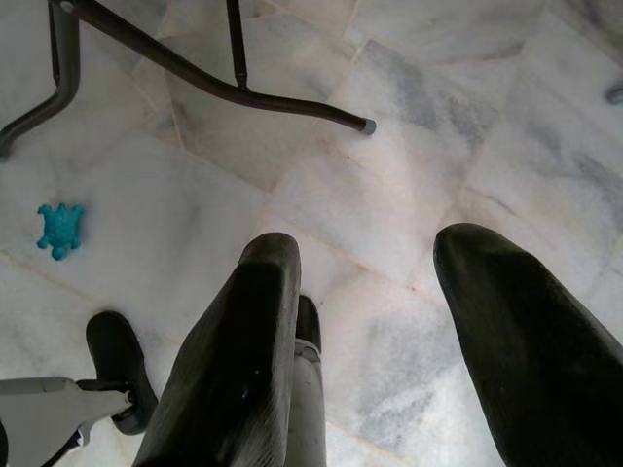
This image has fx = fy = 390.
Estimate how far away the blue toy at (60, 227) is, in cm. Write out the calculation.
True size: about 9.2 cm
Endpoints: (59, 260), (61, 203)
Size in the image = sqrt((61 - 59)^2 + (260 - 203)^2) = 57 px
Distance from the camera = focal length * true size / size in the image = 390 * 9.2 / 57 = 62.9 cm
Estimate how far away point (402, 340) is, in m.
0.65
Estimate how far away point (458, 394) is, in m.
0.64
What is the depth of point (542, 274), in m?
0.07
